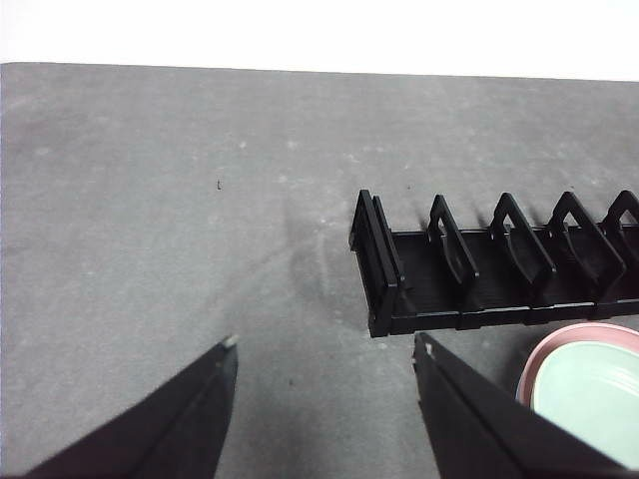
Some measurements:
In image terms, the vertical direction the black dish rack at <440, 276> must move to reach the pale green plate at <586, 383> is down.
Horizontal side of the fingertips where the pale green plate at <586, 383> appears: right
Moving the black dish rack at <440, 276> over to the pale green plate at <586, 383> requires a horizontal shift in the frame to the right.
